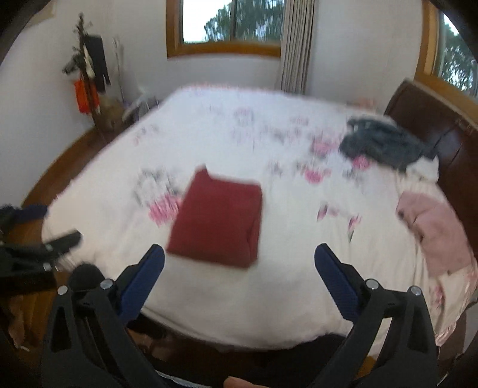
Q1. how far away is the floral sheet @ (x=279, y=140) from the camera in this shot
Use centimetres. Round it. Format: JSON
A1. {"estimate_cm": 92}

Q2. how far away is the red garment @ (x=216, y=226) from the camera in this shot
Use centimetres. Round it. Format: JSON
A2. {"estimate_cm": 50}

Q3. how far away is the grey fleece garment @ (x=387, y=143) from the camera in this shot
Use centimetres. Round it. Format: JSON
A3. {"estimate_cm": 77}

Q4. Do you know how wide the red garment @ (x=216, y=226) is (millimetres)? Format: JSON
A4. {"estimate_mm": 247}

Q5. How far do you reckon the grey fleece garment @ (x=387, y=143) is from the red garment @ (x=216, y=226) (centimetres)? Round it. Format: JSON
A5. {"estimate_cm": 101}

